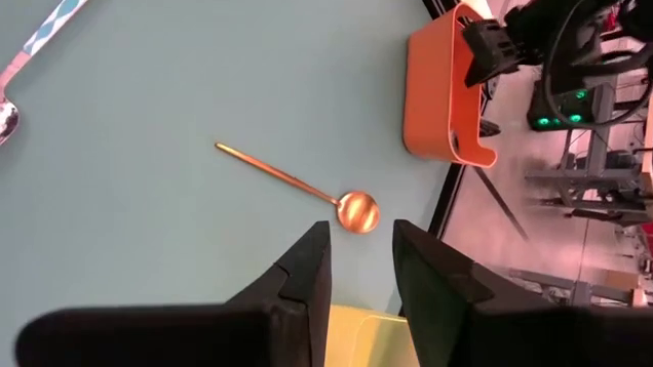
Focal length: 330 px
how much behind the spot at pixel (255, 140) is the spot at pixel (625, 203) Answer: Around 2.821 m
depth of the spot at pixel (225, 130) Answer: Around 0.299 m
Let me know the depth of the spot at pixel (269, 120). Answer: Around 0.329 m
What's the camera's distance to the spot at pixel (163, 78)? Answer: Around 0.264 m
